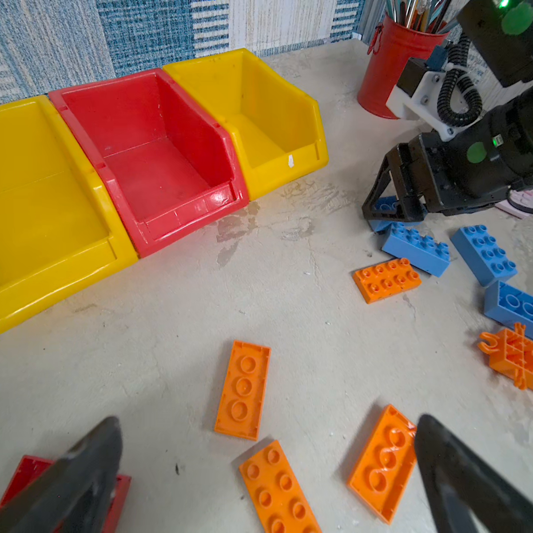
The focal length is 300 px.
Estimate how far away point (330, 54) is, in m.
0.602
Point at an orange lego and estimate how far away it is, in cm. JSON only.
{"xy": [379, 476], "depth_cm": 21.3}
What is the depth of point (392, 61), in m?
0.435
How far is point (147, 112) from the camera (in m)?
0.359
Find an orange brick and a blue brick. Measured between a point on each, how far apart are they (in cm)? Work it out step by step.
Orange brick: at (240, 406), depth ~ 22.5 cm
Blue brick: at (510, 306), depth ~ 28.7 cm
Difference across the image ~ 26.2 cm
Depth difference = 28.7 - 22.5 = 6.2 cm
Total distance = sqrt(difference across the image**2 + depth difference**2) = sqrt(26.2**2 + 6.2**2) = 26.9 cm
